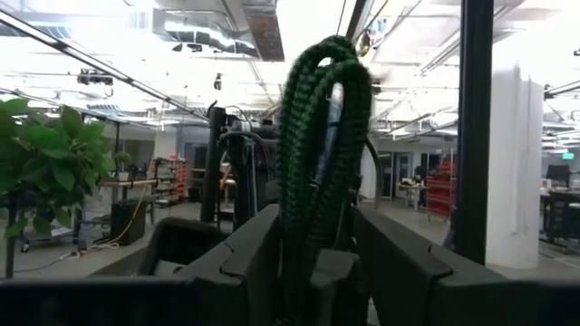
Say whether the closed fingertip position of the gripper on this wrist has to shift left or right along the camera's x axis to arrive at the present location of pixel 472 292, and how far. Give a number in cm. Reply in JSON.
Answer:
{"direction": "right", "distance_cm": 2.0}

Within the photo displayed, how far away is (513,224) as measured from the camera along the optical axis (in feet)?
11.46

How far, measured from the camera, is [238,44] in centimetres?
356.2

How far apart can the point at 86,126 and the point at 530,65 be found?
450.2 cm

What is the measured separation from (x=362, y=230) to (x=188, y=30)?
380.7 cm

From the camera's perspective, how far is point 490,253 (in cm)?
357.7

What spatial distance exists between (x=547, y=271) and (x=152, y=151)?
6.03 meters

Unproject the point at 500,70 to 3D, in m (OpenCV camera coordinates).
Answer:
(2.443, -1.123, 3.408)

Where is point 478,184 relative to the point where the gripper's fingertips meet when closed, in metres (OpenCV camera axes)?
(0.272, 0.009, 0.332)

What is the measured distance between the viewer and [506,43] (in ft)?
10.99

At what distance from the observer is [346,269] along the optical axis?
0.538 ft

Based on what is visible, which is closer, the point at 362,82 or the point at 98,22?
the point at 362,82

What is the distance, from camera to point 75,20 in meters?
3.24

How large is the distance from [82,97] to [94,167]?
579.4 centimetres

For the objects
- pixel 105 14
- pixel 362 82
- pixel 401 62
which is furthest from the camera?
pixel 401 62

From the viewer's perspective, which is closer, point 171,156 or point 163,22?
point 163,22

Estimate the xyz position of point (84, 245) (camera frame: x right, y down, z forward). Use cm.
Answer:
(-260.9, 100.7, 364.2)

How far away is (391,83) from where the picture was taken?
4571 millimetres

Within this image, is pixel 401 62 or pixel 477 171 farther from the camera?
pixel 401 62

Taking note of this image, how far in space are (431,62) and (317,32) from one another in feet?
5.47

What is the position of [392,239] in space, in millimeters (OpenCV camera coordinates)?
(26, 19, 77)

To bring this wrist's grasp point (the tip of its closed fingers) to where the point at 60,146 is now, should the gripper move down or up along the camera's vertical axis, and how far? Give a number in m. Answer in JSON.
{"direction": "up", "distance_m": 0.044}

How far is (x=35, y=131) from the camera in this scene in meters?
0.35

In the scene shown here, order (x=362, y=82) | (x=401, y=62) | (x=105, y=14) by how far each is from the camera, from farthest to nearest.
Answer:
1. (x=401, y=62)
2. (x=105, y=14)
3. (x=362, y=82)

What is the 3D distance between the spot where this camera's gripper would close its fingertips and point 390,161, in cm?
544.3

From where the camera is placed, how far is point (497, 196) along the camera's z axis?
11.495ft

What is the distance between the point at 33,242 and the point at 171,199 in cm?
195.2
